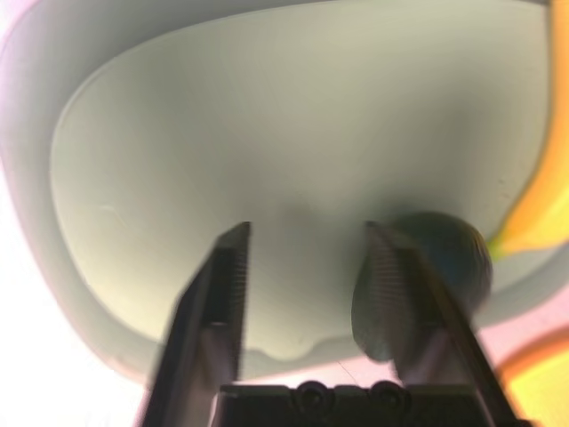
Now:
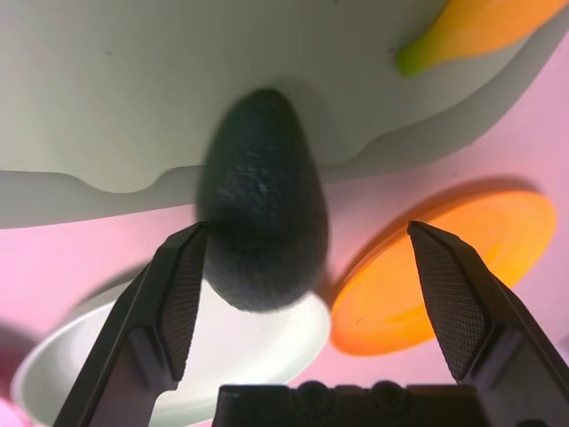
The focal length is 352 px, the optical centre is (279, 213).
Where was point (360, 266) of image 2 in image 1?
hidden
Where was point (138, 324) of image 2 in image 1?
on the gripper
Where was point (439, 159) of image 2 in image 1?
[519, 318]
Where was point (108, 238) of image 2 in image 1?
hidden
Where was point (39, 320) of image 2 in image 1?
out of view
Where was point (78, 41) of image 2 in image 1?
[264, 264]
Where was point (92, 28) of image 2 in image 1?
[274, 256]
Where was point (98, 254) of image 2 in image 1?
hidden
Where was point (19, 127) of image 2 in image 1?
hidden
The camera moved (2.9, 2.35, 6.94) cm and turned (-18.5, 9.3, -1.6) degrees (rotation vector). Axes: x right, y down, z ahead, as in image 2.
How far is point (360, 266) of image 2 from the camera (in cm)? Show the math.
Same point in image 1: hidden, so can't triangulate
Estimated depth ≈ 24.4 cm
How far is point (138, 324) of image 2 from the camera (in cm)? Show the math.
Same point in image 1: it moves with the camera, so can't triangulate
Estimated depth ≈ 7.8 cm
